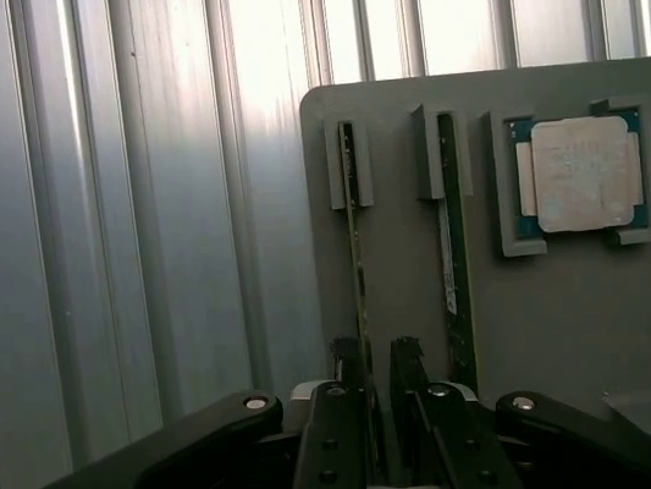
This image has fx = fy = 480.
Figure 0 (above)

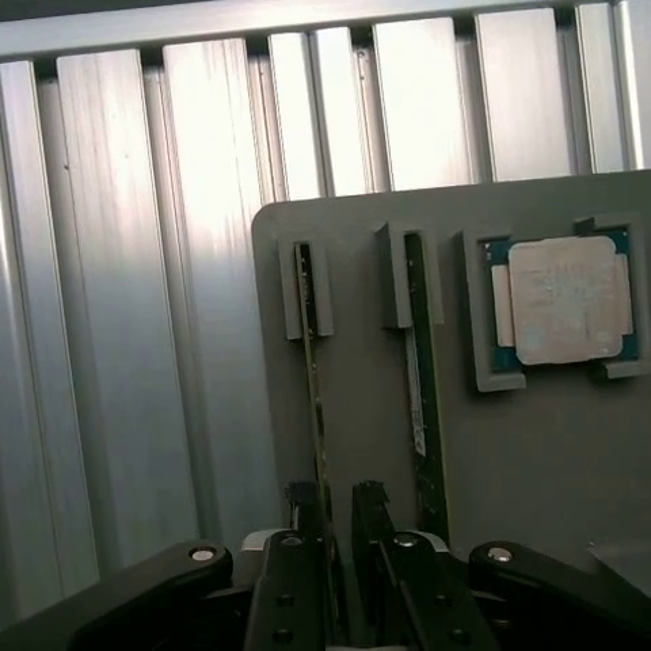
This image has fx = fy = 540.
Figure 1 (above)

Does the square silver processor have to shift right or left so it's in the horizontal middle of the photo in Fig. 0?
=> left
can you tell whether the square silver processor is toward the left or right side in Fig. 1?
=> right
